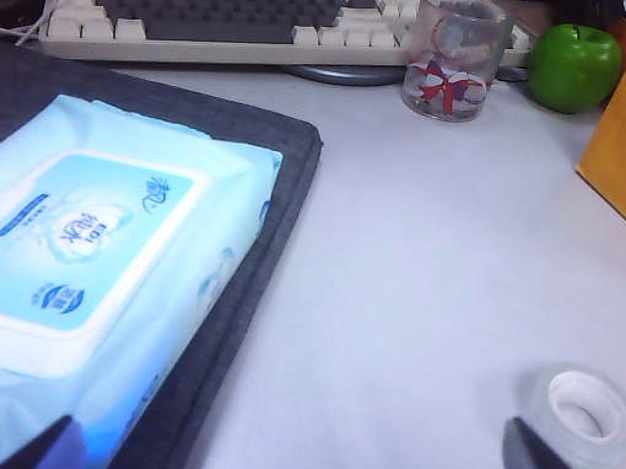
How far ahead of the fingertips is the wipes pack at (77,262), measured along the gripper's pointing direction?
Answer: For the fingertips to be even with the wipes pack at (77,262), the arm must advance 9.7 centimetres.
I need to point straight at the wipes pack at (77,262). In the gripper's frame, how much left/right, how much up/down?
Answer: The in-plane displacement from the gripper axis to the wipes pack at (77,262) amounts to 8.5 centimetres to the left and 3.5 centimetres down.
